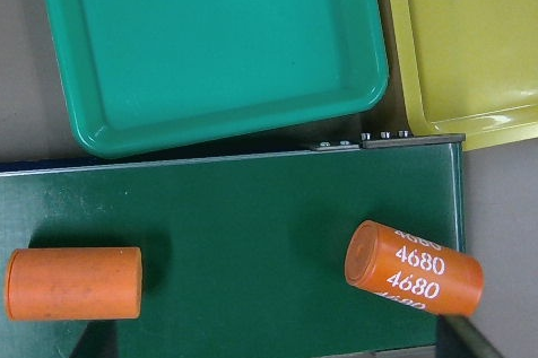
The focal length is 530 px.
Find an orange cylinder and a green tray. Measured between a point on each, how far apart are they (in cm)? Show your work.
Orange cylinder: pixel (421, 274), depth ≈ 34.1 cm
Green tray: pixel (213, 1), depth ≈ 42.4 cm
Difference across the image ≈ 24.3 cm
Depth difference = 42.4 − 34.1 = 8.3 cm
Distance = √(difference across the image² + depth difference²) = √(24.3² + 8.3²) = 25.7 cm
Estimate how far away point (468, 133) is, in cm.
42.3
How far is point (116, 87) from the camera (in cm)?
41.9
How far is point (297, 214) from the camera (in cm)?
37.5
